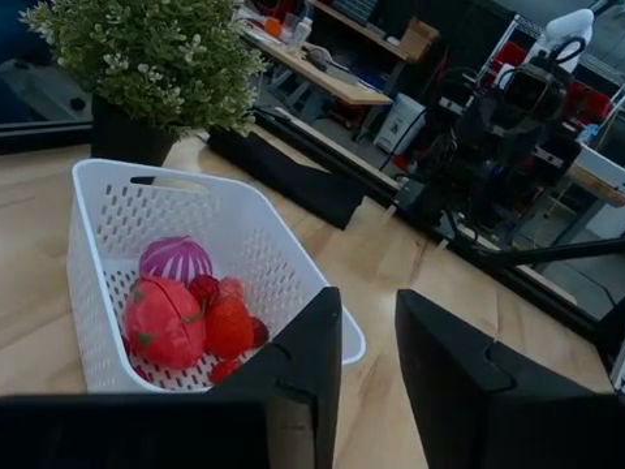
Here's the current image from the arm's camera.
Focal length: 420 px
[request] How far is the spot at [347, 270] from where the picture was taken in mm?
[reply] Around 508 millimeters.
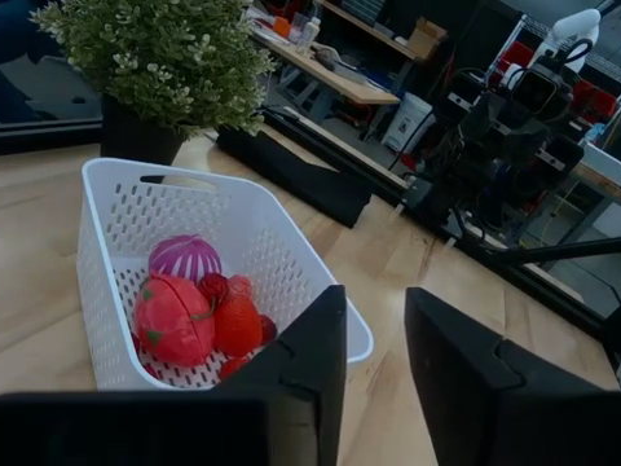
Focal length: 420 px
[request] How far is the spot at [196, 157] from where the picture was taken in mm?
[reply] Around 557 millimeters.
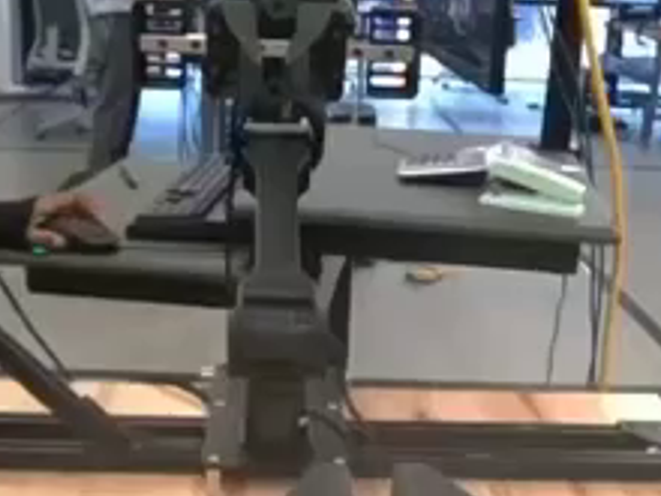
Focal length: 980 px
[request] How far is the spot at [626, 22] from where the picture was taken in mm?
[reply] Around 5367 millimeters.
